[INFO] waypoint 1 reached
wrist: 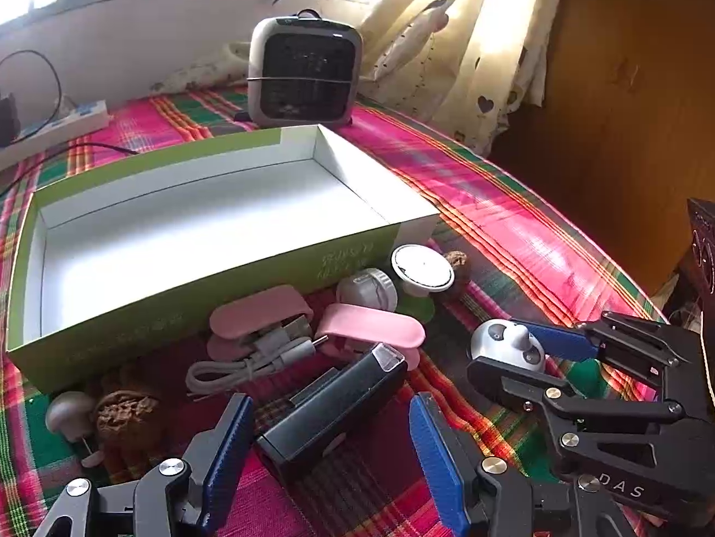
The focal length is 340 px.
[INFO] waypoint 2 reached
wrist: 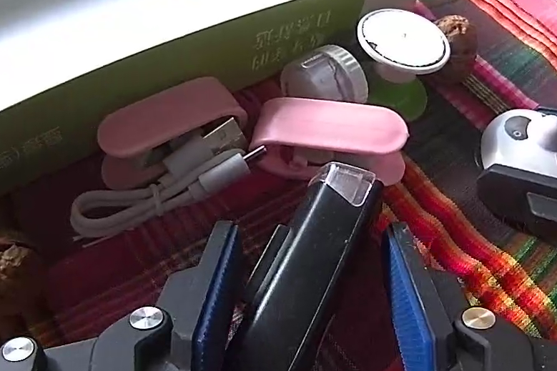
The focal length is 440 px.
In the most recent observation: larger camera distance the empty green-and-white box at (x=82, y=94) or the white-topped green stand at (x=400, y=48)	the white-topped green stand
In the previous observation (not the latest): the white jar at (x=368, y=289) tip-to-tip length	2.8 centimetres
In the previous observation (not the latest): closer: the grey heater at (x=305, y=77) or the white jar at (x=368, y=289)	the white jar
